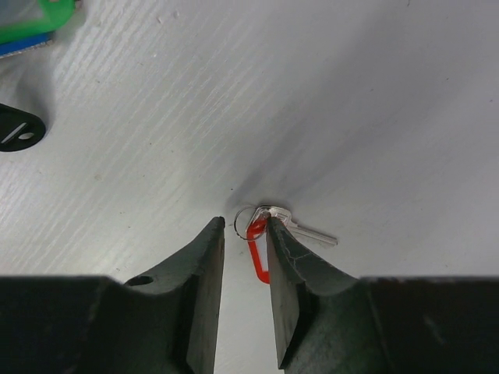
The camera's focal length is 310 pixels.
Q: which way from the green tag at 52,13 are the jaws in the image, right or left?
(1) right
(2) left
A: (1)
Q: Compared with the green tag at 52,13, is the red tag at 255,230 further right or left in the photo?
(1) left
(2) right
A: (2)
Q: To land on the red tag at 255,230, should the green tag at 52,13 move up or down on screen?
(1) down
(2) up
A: (1)
